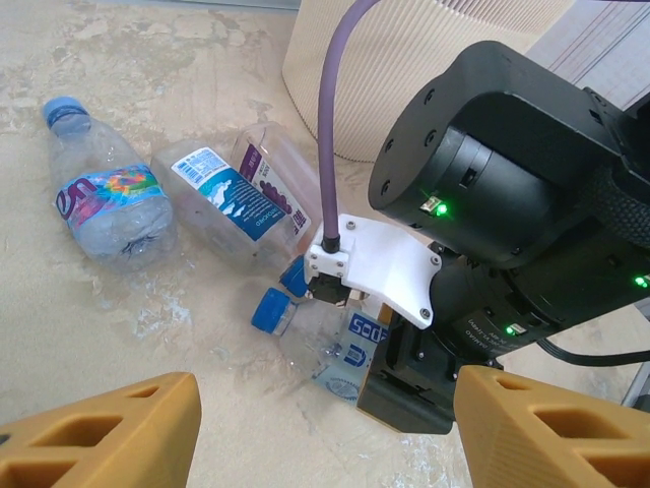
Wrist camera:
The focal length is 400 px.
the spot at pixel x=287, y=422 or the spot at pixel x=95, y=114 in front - the spot at pixel x=287, y=422
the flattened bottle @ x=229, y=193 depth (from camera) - 31.0 centimetres
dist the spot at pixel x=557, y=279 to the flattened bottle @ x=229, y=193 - 23.2 centimetres
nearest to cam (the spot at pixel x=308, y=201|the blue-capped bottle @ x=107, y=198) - the blue-capped bottle @ x=107, y=198
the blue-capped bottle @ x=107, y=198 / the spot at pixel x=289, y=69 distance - 32.3 centimetres
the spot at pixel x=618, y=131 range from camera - 13.6 centimetres
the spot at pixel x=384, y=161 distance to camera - 16.8 centimetres
